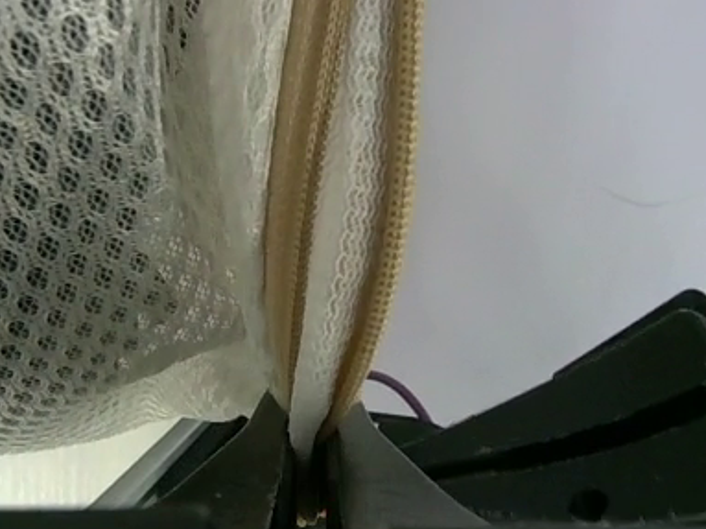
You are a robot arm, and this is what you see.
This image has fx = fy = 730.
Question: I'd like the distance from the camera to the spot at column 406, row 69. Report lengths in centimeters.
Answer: 10.4 cm

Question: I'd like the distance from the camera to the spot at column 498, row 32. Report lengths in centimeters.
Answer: 63.6 cm

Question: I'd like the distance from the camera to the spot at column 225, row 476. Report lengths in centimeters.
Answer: 8.9 cm

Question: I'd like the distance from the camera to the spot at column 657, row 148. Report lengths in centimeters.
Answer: 62.9 cm

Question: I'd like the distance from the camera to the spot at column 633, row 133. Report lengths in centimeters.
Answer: 63.1 cm

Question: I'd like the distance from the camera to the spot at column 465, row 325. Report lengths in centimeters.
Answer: 71.6 cm

